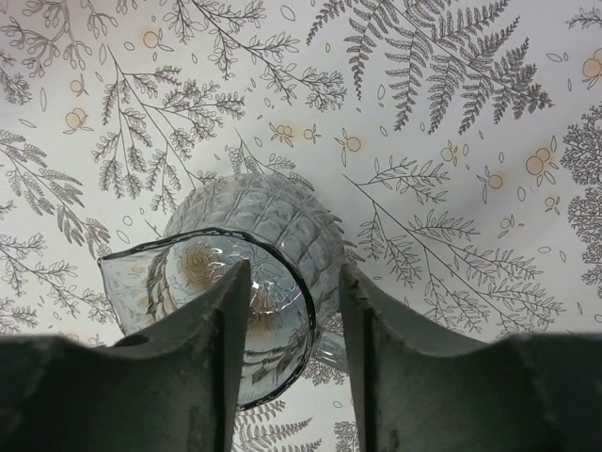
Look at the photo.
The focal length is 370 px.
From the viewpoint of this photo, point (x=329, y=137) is 22 centimetres away.
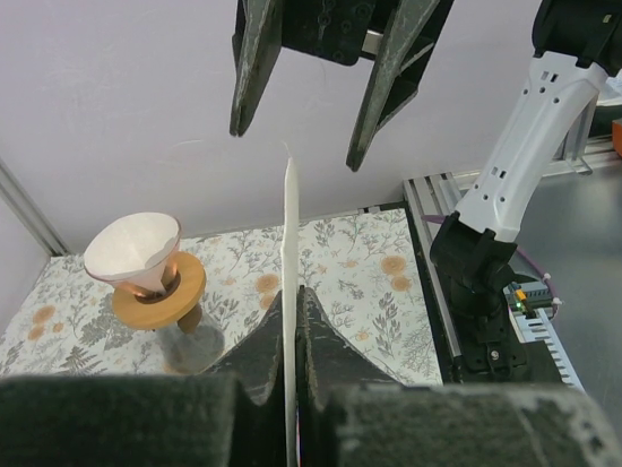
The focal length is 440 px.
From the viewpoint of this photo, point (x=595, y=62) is 42 centimetres away.
